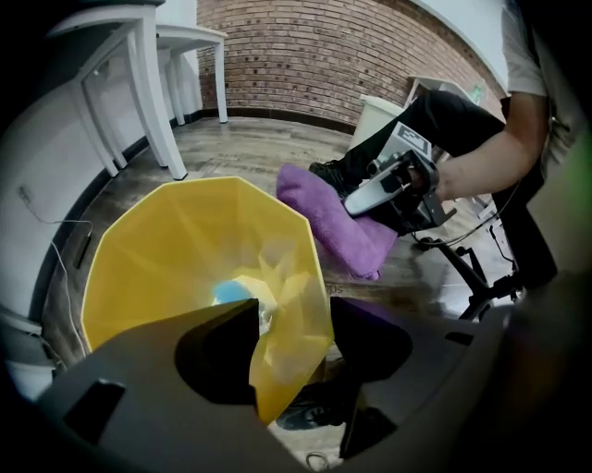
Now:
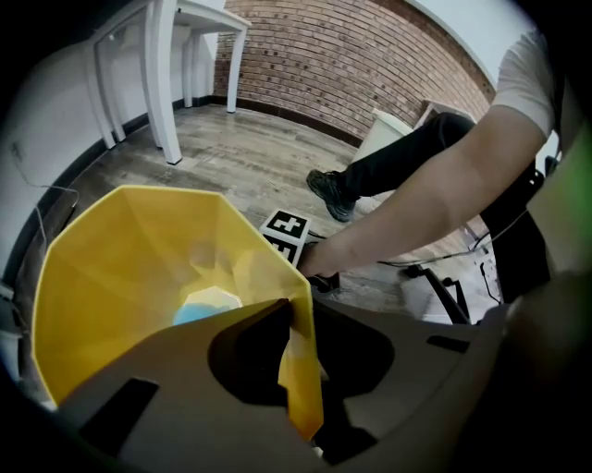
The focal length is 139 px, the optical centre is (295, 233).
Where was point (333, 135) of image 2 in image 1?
[326, 126]
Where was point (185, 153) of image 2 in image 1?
[189, 168]
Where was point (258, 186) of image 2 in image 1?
[265, 186]
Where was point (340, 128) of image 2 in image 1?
[332, 119]
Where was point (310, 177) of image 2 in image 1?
[311, 170]
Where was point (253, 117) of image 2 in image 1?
[247, 123]
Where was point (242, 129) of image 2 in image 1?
[238, 137]
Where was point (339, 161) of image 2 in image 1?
[336, 150]
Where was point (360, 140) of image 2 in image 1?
[353, 127]
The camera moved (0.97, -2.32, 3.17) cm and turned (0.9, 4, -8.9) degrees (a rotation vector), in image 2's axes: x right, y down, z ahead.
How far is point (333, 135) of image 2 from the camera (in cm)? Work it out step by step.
Same point in image 1: (326, 126)
Lens distortion: too large to triangulate
Depth by eye ≈ 114.5 cm
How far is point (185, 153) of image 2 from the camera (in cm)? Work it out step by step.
Same point in image 1: (189, 168)
Lens distortion: too large to triangulate
Depth by eye ≈ 52.3 cm
